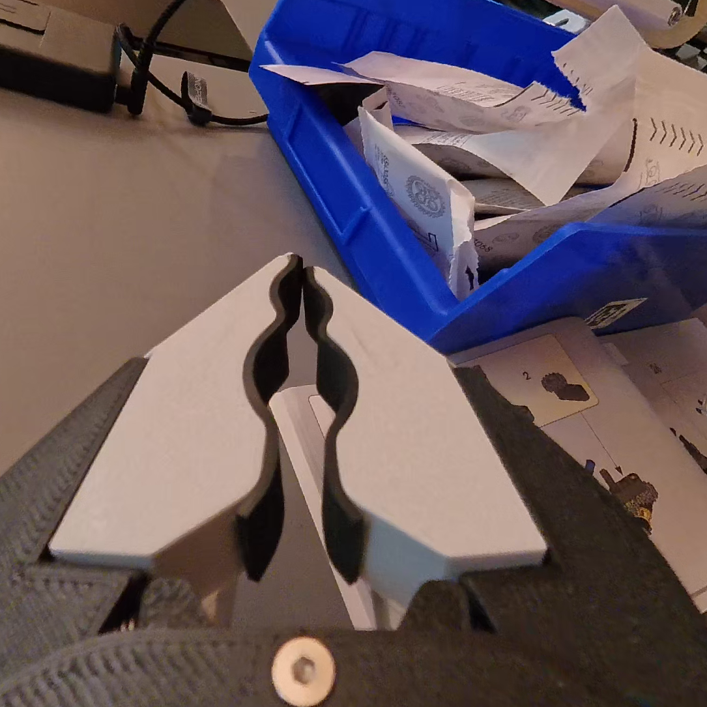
From the viewpoint of this photo, point (354, 452) is 8.0 centimeters away.
The estimated depth of point (298, 238) from the camera is 26.8 centimeters.
Along the camera's viewing axis, point (12, 514) is 6.7 centimeters out.
The distance from the camera to point (198, 429) is 8.1 centimeters.
Point (298, 238) lies at a distance from point (361, 166) of about 5.3 centimeters.
Point (305, 391) sits 21.0 centimeters from the camera.
